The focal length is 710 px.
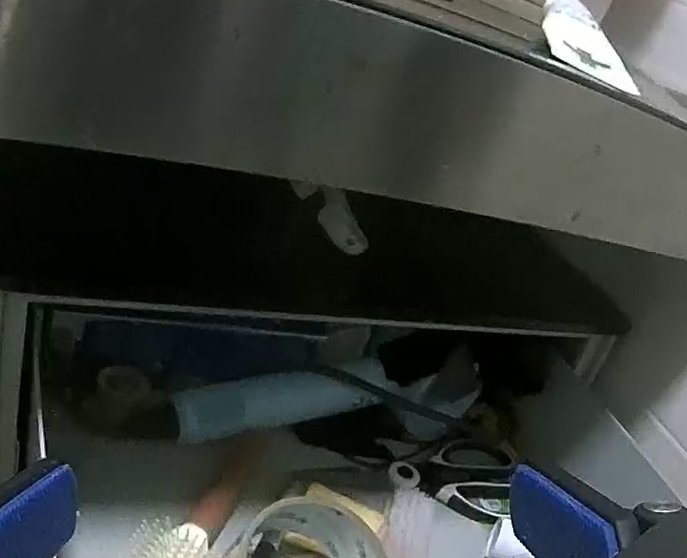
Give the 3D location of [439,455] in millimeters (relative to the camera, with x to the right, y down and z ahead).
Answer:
(74, 135, 534)

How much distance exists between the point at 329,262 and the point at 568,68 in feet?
0.64

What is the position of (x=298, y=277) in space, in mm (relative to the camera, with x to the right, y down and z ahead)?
(-26, -1, 416)

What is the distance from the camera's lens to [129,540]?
39.8 centimetres

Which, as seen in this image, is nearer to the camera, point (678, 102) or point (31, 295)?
point (31, 295)

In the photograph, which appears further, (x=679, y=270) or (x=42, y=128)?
(x=679, y=270)

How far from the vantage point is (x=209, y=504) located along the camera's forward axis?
0.42 metres

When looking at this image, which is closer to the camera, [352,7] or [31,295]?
[352,7]

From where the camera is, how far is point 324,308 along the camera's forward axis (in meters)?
0.40

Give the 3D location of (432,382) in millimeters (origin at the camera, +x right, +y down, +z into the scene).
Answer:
(68, 79, 536)

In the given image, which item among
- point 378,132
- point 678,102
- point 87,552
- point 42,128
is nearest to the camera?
point 42,128

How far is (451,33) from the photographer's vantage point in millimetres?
262

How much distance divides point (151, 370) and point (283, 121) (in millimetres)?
284

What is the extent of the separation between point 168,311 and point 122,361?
5.65 inches

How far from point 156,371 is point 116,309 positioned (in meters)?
0.14

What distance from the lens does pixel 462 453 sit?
55.1 cm

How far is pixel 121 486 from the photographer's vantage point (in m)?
0.42

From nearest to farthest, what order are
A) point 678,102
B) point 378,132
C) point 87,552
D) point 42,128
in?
point 42,128 < point 378,132 < point 87,552 < point 678,102

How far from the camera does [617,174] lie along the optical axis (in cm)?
33.6

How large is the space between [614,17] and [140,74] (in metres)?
0.50

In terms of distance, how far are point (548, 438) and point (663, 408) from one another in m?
0.10

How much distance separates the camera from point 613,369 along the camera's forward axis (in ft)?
1.84

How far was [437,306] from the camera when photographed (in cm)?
44.8
